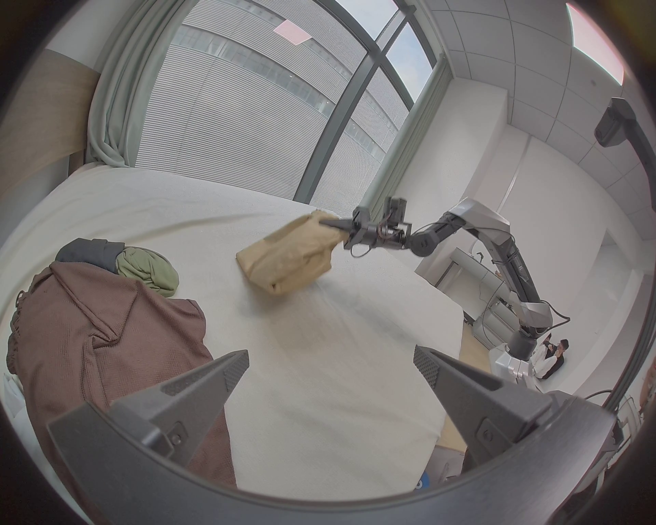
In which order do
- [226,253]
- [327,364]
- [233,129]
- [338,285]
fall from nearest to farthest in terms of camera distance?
[327,364]
[226,253]
[338,285]
[233,129]

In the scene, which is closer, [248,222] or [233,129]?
[248,222]

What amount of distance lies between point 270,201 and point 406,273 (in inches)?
38.03

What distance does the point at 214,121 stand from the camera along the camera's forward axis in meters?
0.794

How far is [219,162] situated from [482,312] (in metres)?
3.406

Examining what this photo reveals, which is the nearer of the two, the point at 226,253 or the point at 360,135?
the point at 226,253

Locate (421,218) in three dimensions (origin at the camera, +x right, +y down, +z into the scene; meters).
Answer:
(1.093, -0.517, 1.885)

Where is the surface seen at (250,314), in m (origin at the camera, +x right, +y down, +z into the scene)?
(-0.148, 0.098, 0.313)

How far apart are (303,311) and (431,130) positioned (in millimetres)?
2560

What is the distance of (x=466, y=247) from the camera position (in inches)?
81.07

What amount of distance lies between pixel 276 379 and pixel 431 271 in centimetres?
266.5

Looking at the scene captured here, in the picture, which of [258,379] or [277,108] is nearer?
[258,379]

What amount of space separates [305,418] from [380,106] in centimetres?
218.9

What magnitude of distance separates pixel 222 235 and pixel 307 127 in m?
1.268

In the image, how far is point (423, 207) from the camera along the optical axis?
6.121 feet

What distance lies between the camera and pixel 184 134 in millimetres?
723

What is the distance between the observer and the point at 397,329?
1.613 ft

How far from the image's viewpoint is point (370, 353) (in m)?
0.363

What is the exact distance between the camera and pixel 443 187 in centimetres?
170.3

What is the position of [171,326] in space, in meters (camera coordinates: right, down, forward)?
(-0.222, 0.090, 0.191)

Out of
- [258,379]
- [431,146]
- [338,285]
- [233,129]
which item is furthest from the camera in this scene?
[431,146]

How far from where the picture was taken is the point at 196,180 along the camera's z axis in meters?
0.796

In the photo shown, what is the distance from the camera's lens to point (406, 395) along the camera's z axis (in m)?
0.291
